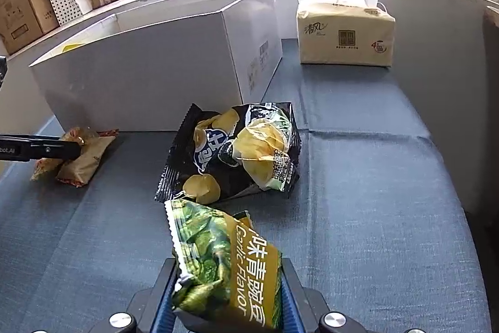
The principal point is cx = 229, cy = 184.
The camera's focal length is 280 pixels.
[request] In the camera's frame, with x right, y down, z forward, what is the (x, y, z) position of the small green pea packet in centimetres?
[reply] 0.0, 3.1, 8.3
